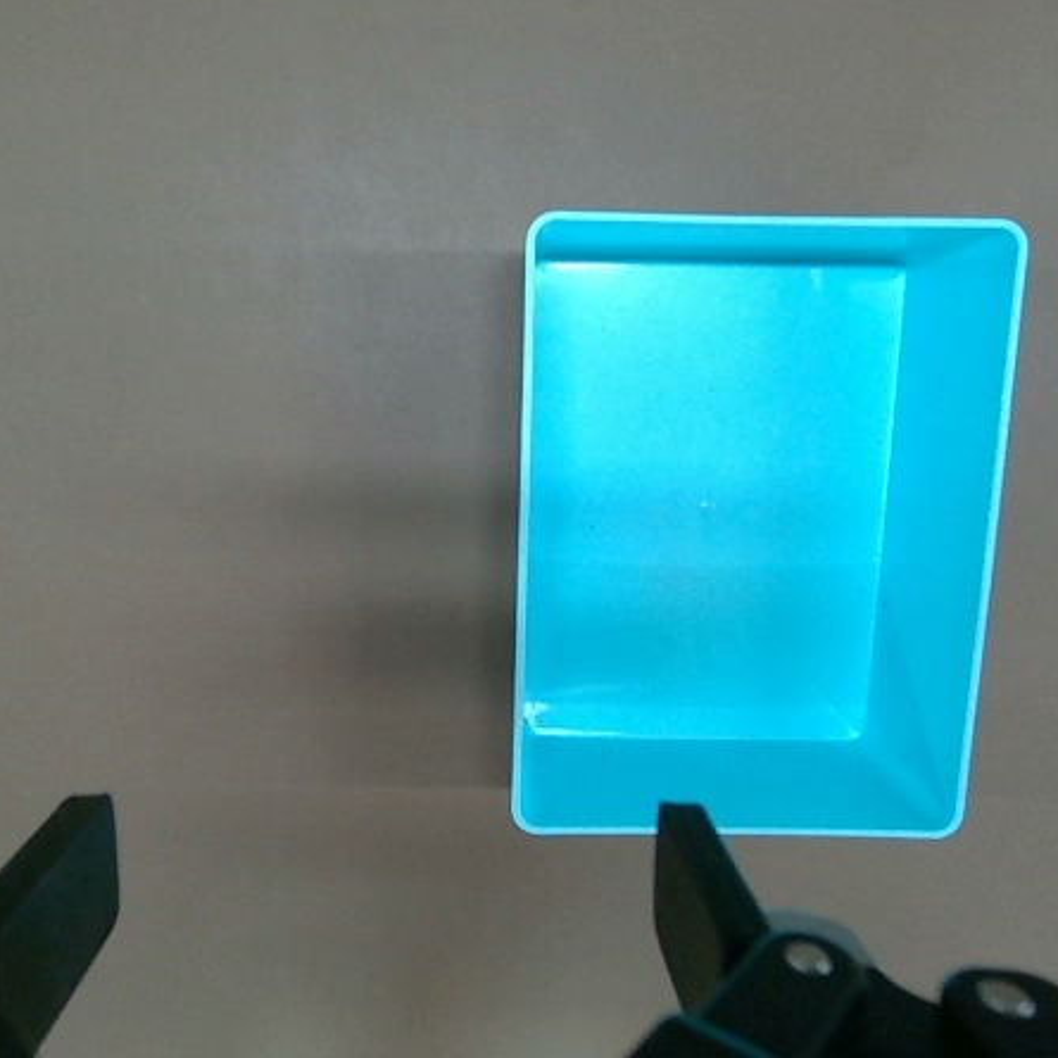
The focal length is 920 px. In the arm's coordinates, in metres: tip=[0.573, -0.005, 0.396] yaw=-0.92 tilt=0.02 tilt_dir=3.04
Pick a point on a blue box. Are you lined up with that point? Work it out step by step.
Blue box: pixel (709, 509)
Spot straight below the gripper: (441, 502)
Gap right in the image ≈ 0.162 m
Gap up in the image ≈ -0.007 m
Image right, in the arm's axes = (cos(yaw), sin(yaw)) = (cos(-0.92), sin(-0.92)) = (0.606, -0.796)
Image up, in the arm's axes = (-sin(yaw), cos(yaw)) = (0.796, 0.606)
Move = gap right × image right + gap up × image up = 0.162 × (0.606, -0.796) + (-0.007) × (0.796, 0.606) = (0.093, -0.133) m
Target = tip + move = (0.573, -0.005) + (0.093, -0.133) = (0.666, -0.138) m
Distance to move = √(0.093² + (-0.133)²) = 0.162 m
Lined up (within 0.02 m)? 0.162 ≥ 0.02, so no
